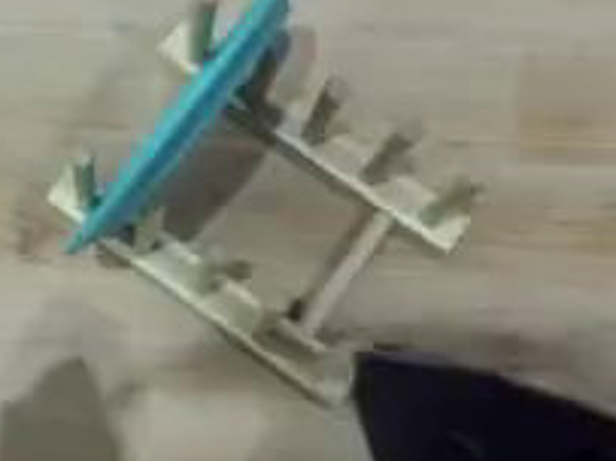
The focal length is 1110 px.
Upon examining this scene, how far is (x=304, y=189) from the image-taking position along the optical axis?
1.373ft

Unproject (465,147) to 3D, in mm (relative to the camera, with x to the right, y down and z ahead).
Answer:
(56, -30, 431)

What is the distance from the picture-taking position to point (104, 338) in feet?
1.301

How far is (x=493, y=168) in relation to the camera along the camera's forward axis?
431 mm

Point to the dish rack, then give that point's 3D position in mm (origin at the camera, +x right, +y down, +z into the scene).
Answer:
(280, 195), at (-11, -13, 417)

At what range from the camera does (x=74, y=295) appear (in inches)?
15.66

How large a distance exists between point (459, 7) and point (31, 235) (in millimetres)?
182

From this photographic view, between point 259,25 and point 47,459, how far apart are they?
6.88 inches

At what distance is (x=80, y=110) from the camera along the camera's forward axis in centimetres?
41.1

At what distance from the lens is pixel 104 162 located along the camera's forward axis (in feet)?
1.342

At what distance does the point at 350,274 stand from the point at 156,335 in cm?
7.3

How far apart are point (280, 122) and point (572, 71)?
11.3 cm

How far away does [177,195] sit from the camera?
1.350ft

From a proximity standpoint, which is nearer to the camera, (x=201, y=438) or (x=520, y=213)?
(x=201, y=438)

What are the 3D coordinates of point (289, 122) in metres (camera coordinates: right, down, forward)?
(-0.008, -0.038, 0.407)

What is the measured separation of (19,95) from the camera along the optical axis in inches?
16.11

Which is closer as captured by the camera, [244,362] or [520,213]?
[244,362]
